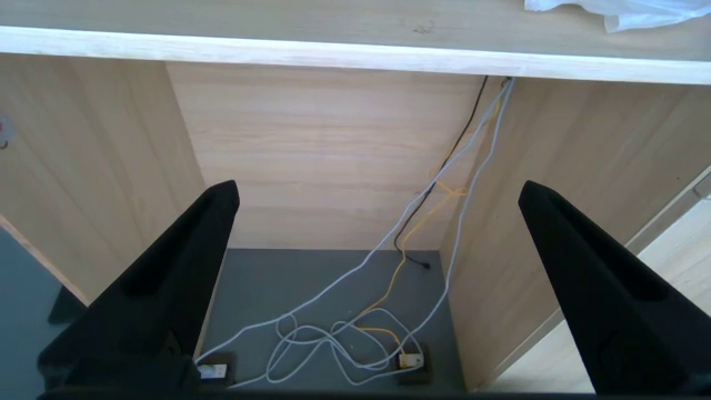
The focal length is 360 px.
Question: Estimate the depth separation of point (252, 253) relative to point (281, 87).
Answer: 41.2 centimeters.

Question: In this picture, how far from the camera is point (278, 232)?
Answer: 120.5 centimeters.

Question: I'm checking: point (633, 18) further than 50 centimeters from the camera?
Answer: Nope.

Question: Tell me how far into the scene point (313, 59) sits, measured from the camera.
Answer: 25.4 centimeters.

